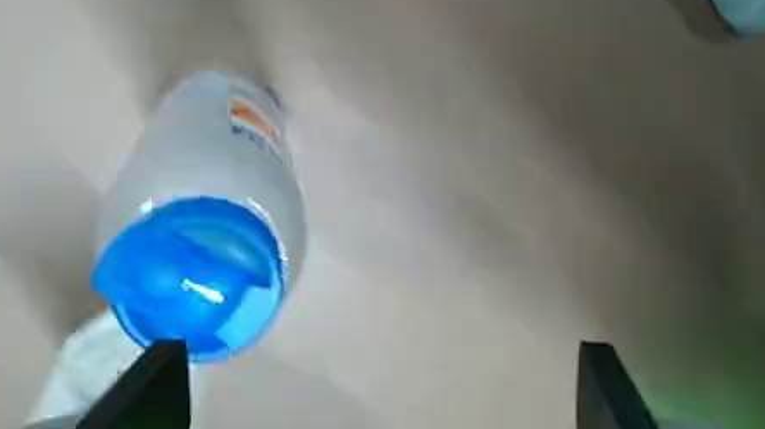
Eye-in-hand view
1. Where is the blue cap near (x=205, y=212) left-right relative to the gripper fingers, and how far?
[a] 72 mm to the right
[b] 72 mm to the left
b
2. On the wrist camera, does the arm need to shift up or down to be pointed dead at the blue cap near (x=205, y=212)?
[a] down
[b] up
b
3. Please estimate how far the blue cap near (x=205, y=212) lies ahead of the gripper tips along its pointing axis.
[a] 61 mm
[b] 87 mm
b
